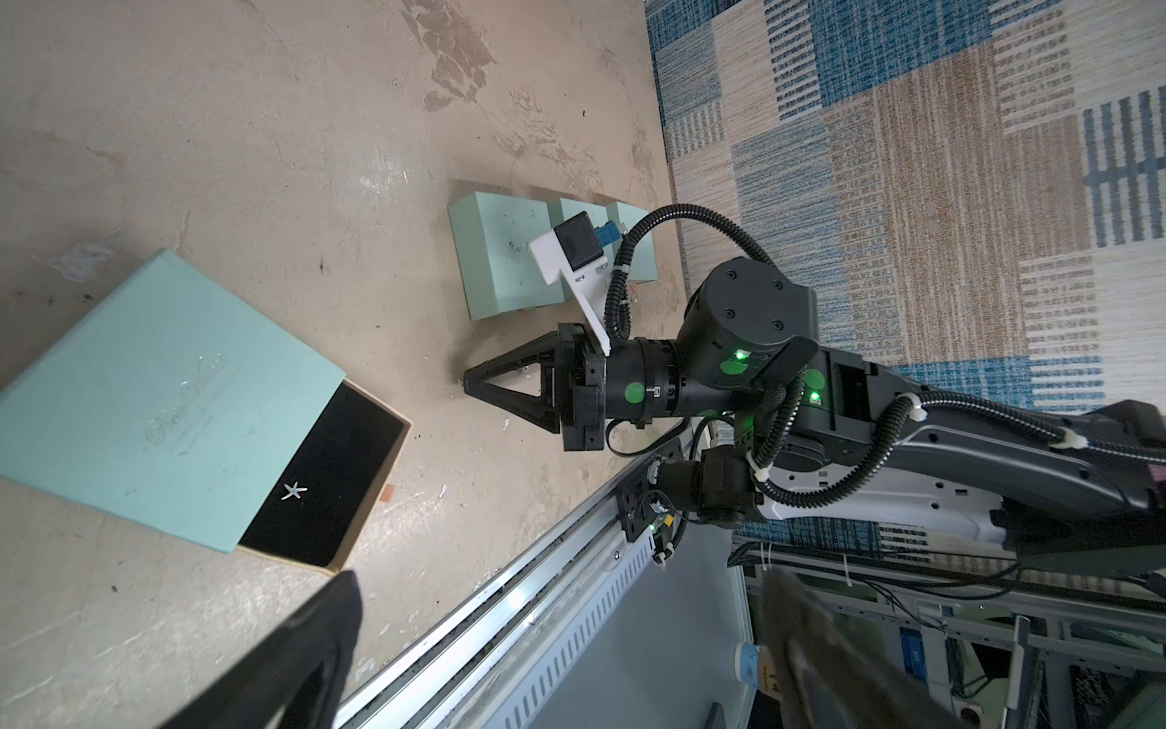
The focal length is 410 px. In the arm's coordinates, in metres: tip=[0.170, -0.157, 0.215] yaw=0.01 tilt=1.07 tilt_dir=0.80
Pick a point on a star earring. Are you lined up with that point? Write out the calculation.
Star earring: pixel (293, 491)
Going straight down, the gripper lands at: (283, 511)
Error right in the picture ≈ 0.003 m
Error up in the picture ≈ 0.008 m
Picture right, in the arm's axes = (cos(yaw), sin(yaw)) = (cos(0.01), sin(0.01)) = (1.000, 0.010)
Picture up, in the arm's axes = (-sin(yaw), cos(yaw)) = (-0.010, 1.000)
Move = error right × picture right + error up × picture up = 0.003 × (1.000, 0.010) + 0.008 × (-0.010, 1.000) = (0.003, 0.008) m
Goal = tip + move = (0.170, -0.157) + (0.003, 0.008) = (0.173, -0.149) m
Length of the move = √(0.003² + 0.008²) = 0.009 m
Lined up (within 0.02 m)? 0.009 < 0.02, so yes
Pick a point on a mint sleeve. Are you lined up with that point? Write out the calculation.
Mint sleeve: pixel (158, 390)
Going straight down, the gripper lands at: (283, 511)
Error right in the picture ≈ -0.055 m
Error up in the picture ≈ 0.050 m
Picture right, in the arm's axes = (cos(yaw), sin(yaw)) = (cos(0.01), sin(0.01)) = (1.000, 0.010)
Picture up, in the arm's axes = (-sin(yaw), cos(yaw)) = (-0.010, 1.000)
Move = error right × picture right + error up × picture up = -0.055 × (1.000, 0.010) + 0.050 × (-0.010, 1.000) = (-0.056, 0.049) m
Goal = tip + move = (0.170, -0.157) + (-0.056, 0.049) = (0.114, -0.108) m
Length of the move = √((-0.056)² + 0.049²) = 0.074 m
Lined up (within 0.02 m)? 0.074 ≥ 0.02, so no
